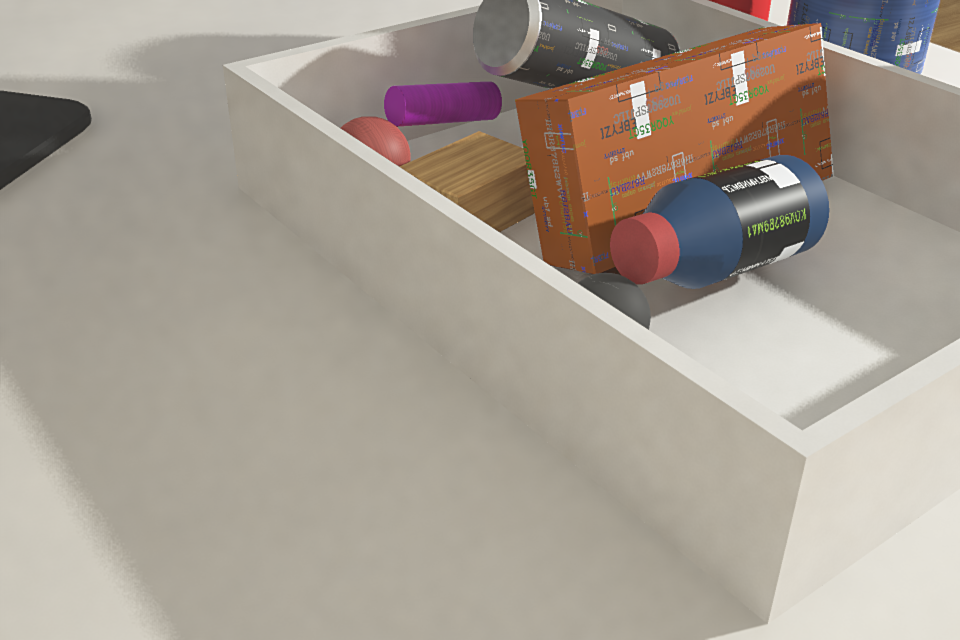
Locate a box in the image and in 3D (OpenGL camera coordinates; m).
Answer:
(668, 132), at (0.094, 0.093, -0.537)

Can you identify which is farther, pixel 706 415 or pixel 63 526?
pixel 63 526

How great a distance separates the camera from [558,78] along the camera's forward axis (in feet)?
2.012

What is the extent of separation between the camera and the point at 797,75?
0.584 m

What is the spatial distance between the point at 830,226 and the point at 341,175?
10.63 inches

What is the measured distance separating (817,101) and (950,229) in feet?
0.330

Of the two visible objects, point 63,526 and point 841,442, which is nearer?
point 841,442

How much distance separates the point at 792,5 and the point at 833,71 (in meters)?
0.082

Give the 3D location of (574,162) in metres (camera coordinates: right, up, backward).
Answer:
(0.044, 0.074, -0.508)

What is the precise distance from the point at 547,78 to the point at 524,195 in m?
0.074

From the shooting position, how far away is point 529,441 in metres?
0.446

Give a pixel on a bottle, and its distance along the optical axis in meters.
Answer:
(723, 223), 0.476 meters

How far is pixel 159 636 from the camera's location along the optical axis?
362 mm

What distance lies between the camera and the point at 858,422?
0.340 m

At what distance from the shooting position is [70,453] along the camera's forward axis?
438 millimetres

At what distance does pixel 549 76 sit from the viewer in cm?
60.8

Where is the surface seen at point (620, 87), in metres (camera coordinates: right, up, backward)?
(0.067, 0.111, -0.514)

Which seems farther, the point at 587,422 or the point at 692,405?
the point at 587,422

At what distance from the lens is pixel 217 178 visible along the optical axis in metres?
0.643
